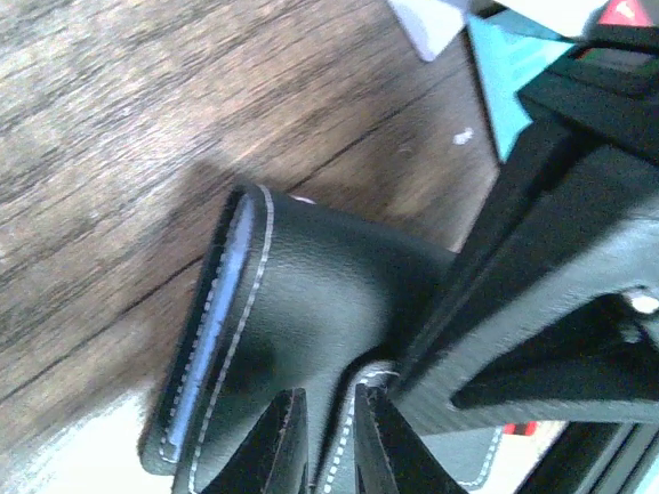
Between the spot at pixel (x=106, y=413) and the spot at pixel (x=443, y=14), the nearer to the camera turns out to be the spot at pixel (x=106, y=413).
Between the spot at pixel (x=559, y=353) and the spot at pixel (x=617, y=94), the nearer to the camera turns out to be the spot at pixel (x=617, y=94).
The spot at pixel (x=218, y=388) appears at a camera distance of 97 mm.
